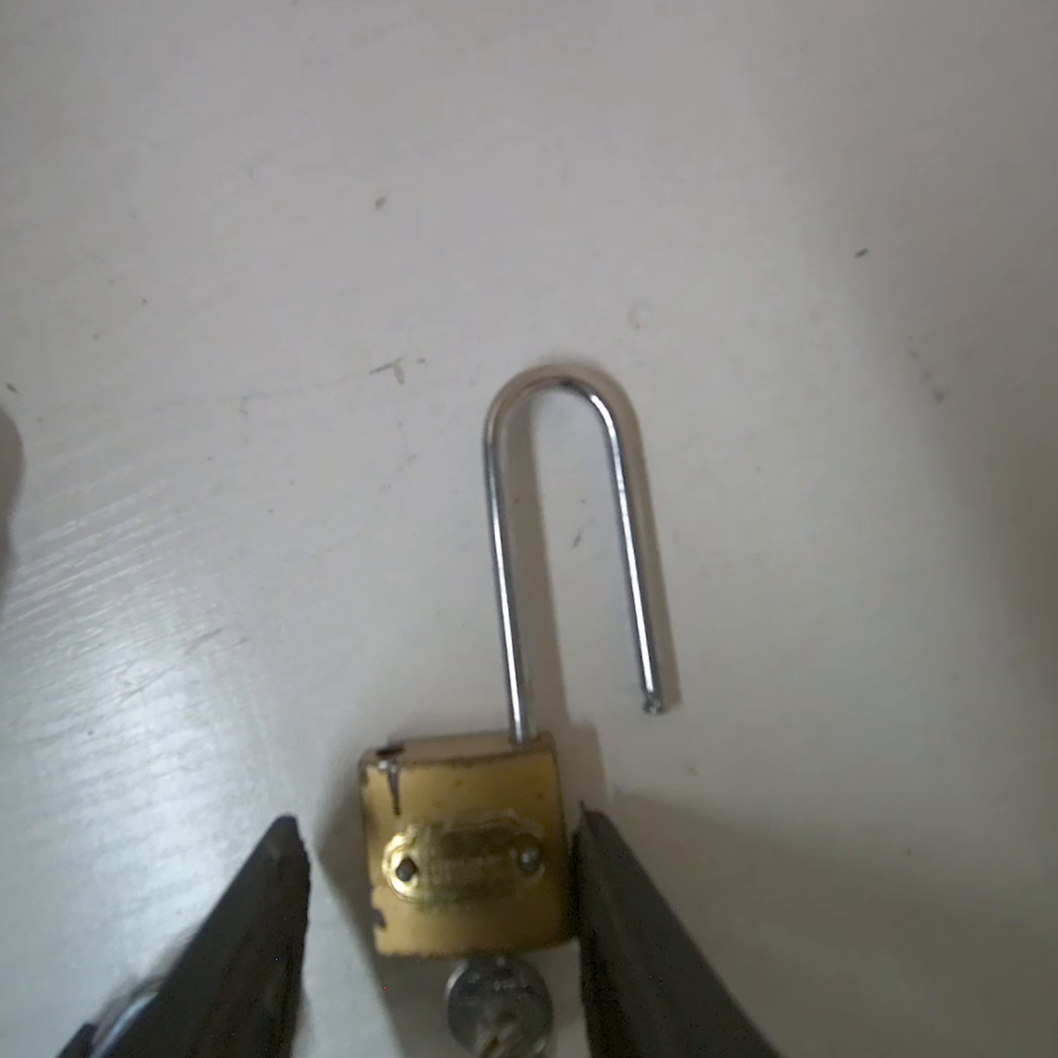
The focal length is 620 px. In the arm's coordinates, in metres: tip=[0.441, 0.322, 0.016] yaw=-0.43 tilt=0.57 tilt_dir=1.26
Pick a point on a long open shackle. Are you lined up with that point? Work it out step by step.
Long open shackle: at (499, 535)
Going straight down, the gripper lands at: (434, 851)
Error right in the picture ≈ 0.011 m
Error up in the picture ≈ 0.045 m
Picture right, in the arm's axes = (cos(yaw), sin(yaw)) = (cos(-0.43), sin(-0.43)) = (0.909, -0.417)
Picture up, in the arm's axes = (-sin(yaw), cos(yaw)) = (0.417, 0.909)
Move = error right × picture right + error up × picture up = 0.011 × (0.909, -0.417) + 0.045 × (0.417, 0.909) = (0.029, 0.036) m
Goal = tip + move = (0.441, 0.322) + (0.029, 0.036) = (0.470, 0.358) m
Distance to move = √(0.029² + 0.036²) = 0.046 m
Lined up (within 0.02 m)? 0.046 ≥ 0.02, so no
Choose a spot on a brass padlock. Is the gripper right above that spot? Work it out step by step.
Brass padlock: at (468, 859)
Going straight down, the gripper lands at: (434, 851)
Error right in the picture ≈ 0.005 m
Error up in the picture ≈ 0.000 m
Picture right, in the arm's axes = (cos(yaw), sin(yaw)) = (cos(-0.43), sin(-0.43)) = (0.909, -0.417)
Picture up, in the arm's axes = (-sin(yaw), cos(yaw)) = (0.417, 0.909)
Move = error right × picture right + error up × picture up = 0.005 × (0.909, -0.417) + 0.000 × (0.417, 0.909) = (0.005, -0.002) m
Goal = tip + move = (0.441, 0.322) + (0.005, -0.002) = (0.446, 0.320) m
Distance to move = √(0.005² + (-0.002)²) = 0.005 m
Lined up (within 0.02 m)? 0.005 < 0.02, so yes
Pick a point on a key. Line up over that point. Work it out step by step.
Key: at (495, 1000)
Going straight down, the gripper lands at: (434, 851)
Error right in the picture ≈ 0.010 m
Error up in the picture ≈ -0.022 m
Picture right, in the arm's axes = (cos(yaw), sin(yaw)) = (cos(-0.43), sin(-0.43)) = (0.909, -0.417)
Picture up, in the arm's axes = (-sin(yaw), cos(yaw)) = (0.417, 0.909)
Move = error right × picture right + error up × picture up = 0.010 × (0.909, -0.417) + (-0.022) × (0.417, 0.909) = (0.000, -0.024) m
Goal = tip + move = (0.441, 0.322) + (0.000, -0.024) = (0.441, 0.298) m
Distance to move = √(0.000² + (-0.024)²) = 0.024 m
Lined up to begin with (within 0.02 m)? 0.024 ≥ 0.02, so no
